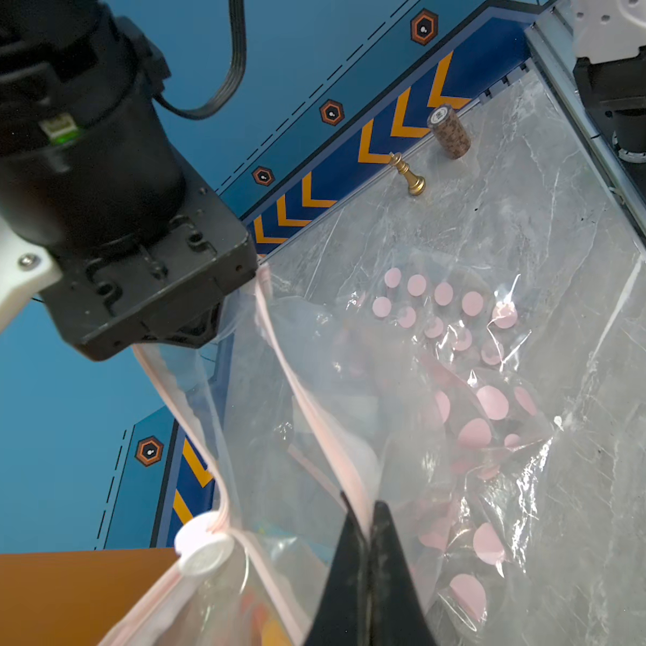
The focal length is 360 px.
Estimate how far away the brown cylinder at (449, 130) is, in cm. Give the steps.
Actual span ≈ 7.6 cm
Edges: (436, 108), (464, 154)
Span in pixels = √((464 - 436)² + (154 - 108)²) = 54 px
Distance = focal length × actual span / span in pixels = 360 × 7.6 / 54 = 50.7 cm
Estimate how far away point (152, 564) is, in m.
0.564
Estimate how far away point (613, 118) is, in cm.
36.1
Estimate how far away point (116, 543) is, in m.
0.538
